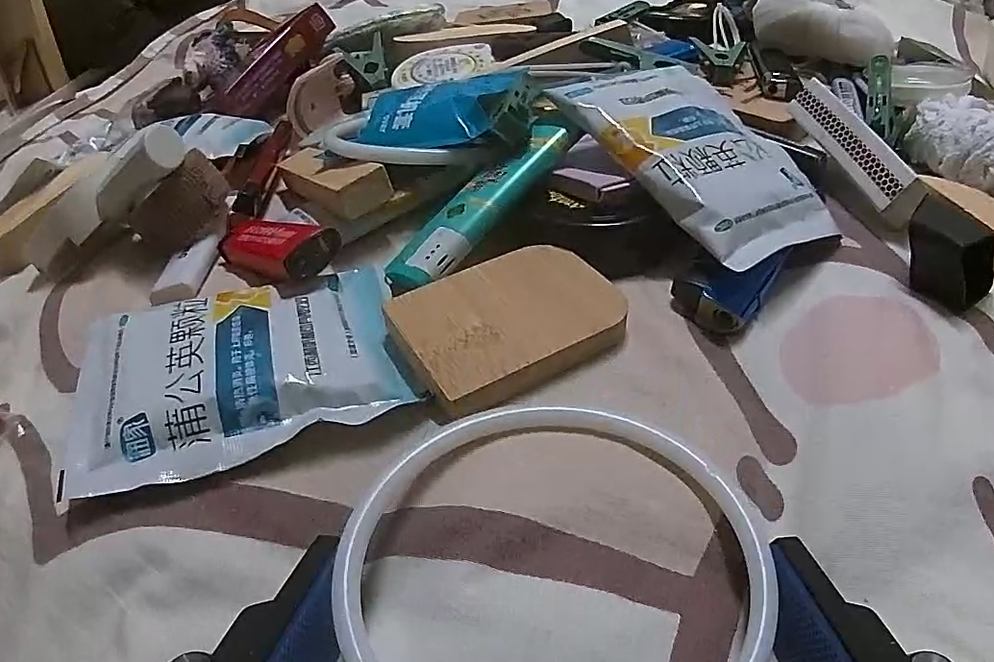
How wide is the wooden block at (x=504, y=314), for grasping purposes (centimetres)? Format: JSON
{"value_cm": 5.5}
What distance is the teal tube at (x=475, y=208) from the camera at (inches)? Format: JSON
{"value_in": 6.5}
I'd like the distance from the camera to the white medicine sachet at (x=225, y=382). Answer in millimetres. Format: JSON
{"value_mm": 127}
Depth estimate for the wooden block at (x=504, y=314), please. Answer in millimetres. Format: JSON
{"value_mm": 142}
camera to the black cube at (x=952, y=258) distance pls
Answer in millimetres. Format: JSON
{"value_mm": 136}
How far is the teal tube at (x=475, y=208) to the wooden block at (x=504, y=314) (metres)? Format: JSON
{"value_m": 0.043}
